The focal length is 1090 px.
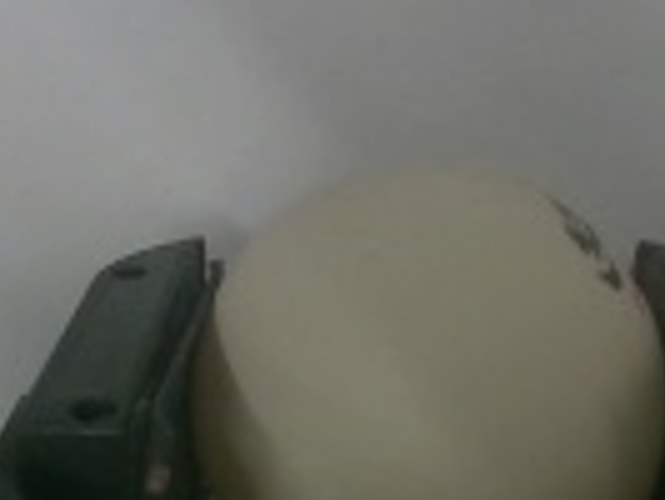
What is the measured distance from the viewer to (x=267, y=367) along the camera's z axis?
0.084 metres

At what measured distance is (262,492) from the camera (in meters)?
0.084

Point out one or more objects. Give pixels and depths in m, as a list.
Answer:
- cream-white ball [427,467]: 0.080 m

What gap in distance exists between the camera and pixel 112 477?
0.238ft

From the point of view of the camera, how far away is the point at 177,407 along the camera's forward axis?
85 mm

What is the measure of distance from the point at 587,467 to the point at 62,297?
0.194 ft

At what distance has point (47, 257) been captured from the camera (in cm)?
11.5

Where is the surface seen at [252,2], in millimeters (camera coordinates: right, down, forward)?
(-9, -27, 120)

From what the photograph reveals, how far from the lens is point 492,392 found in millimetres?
82

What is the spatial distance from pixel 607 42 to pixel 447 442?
0.195 ft

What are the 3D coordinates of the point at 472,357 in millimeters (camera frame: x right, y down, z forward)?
(10, 8, 82)

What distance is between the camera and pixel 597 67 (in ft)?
0.397

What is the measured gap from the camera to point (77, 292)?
11.5cm
